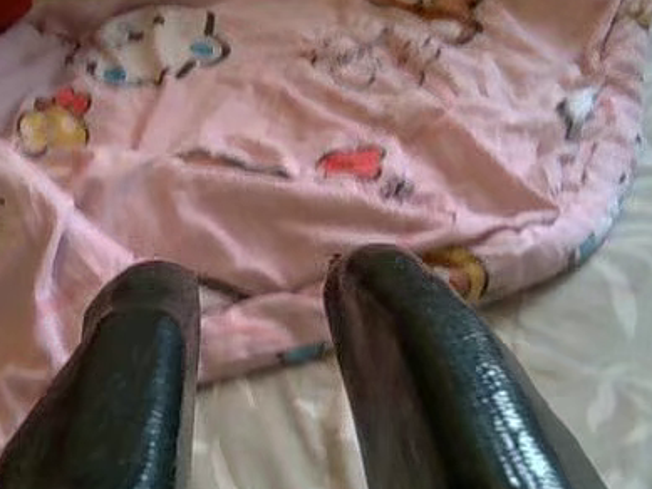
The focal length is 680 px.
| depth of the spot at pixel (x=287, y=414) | 431 mm |
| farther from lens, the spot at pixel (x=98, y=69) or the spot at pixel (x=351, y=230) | the spot at pixel (x=98, y=69) |
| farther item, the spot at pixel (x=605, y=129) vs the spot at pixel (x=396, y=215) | the spot at pixel (x=605, y=129) |
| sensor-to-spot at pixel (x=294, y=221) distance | 499 mm |
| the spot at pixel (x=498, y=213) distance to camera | 563 mm |
